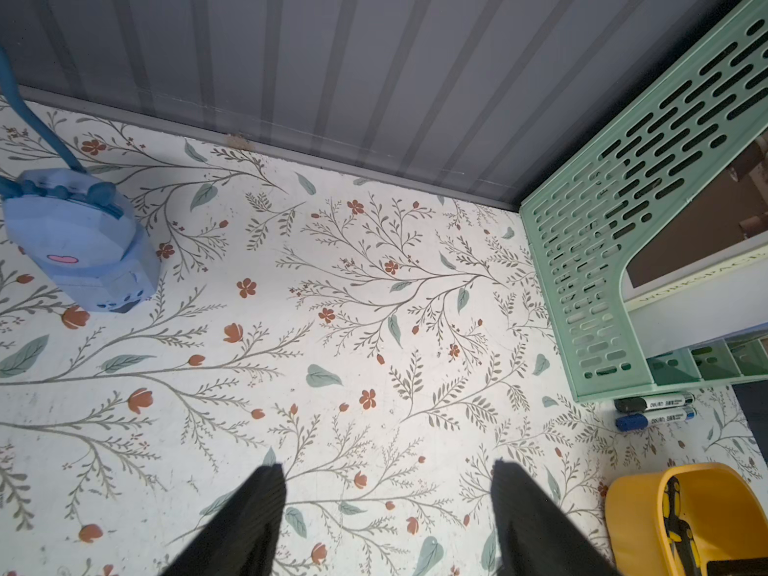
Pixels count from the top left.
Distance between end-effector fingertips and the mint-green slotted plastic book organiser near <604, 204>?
It's 377 mm.
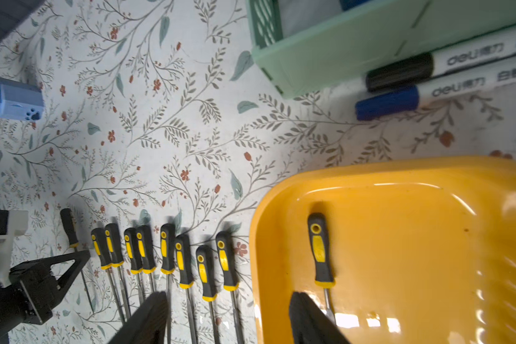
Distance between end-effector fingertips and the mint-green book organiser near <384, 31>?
It's 159 mm.
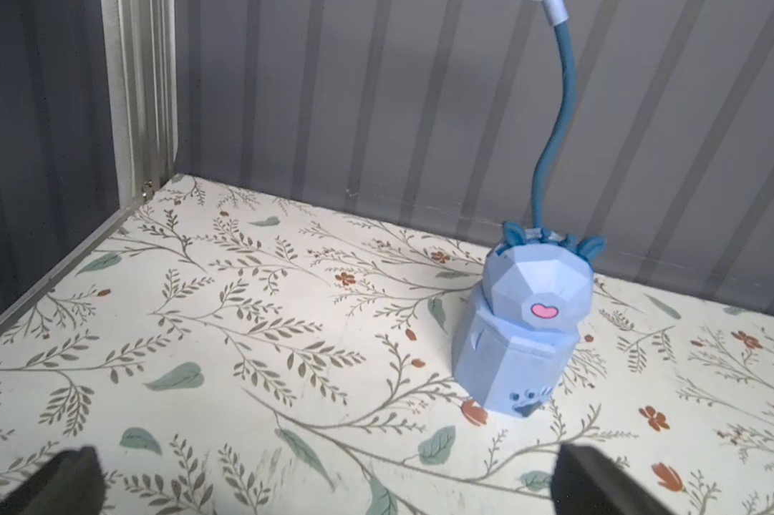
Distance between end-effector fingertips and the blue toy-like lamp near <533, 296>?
It's 187 mm.
